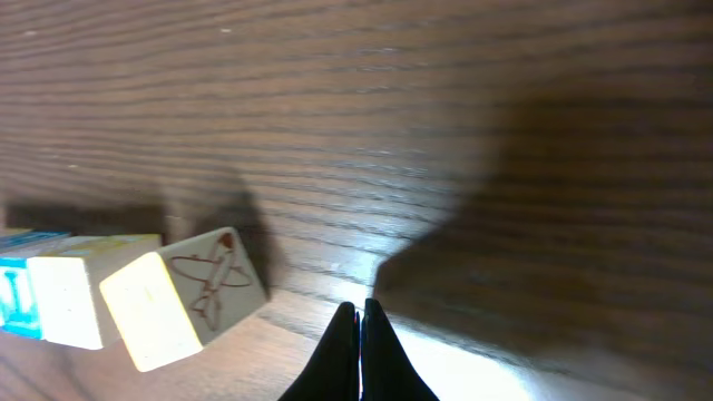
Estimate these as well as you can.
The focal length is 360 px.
distance from camera to the spot at pixel (x=541, y=20): 8 centimeters
distance from camera to the spot at pixel (x=340, y=139): 10 centimeters
distance from camera to the spot at pixel (x=98, y=118): 14 centimeters
